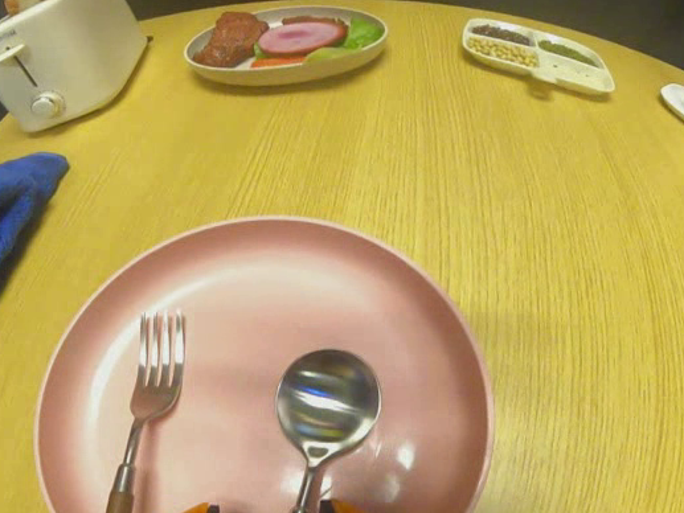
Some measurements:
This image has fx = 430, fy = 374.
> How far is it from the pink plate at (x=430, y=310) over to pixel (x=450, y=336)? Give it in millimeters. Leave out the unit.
17
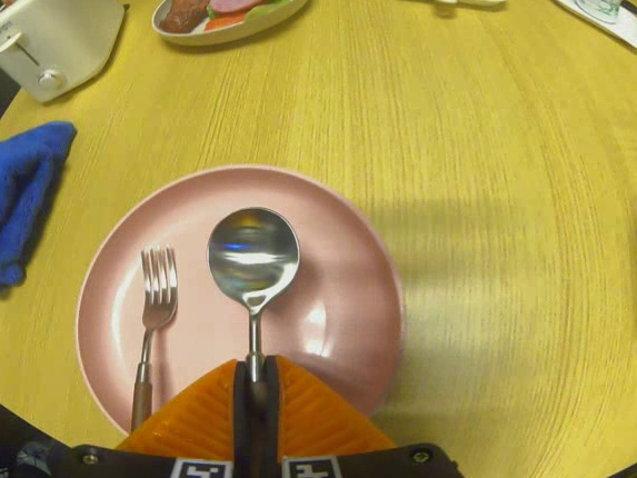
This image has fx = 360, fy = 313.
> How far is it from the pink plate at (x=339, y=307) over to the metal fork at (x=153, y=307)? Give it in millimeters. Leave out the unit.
118
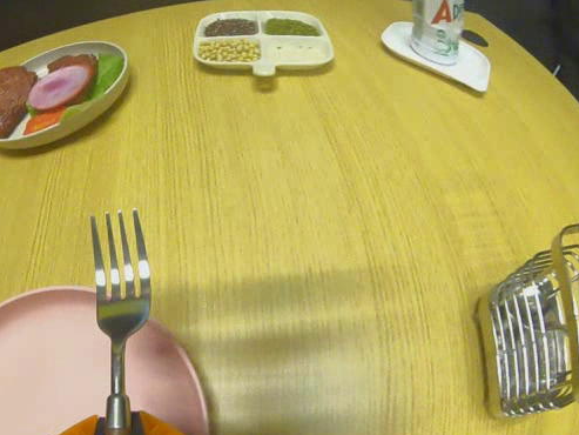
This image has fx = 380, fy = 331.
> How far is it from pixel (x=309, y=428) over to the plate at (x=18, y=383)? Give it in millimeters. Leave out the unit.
198
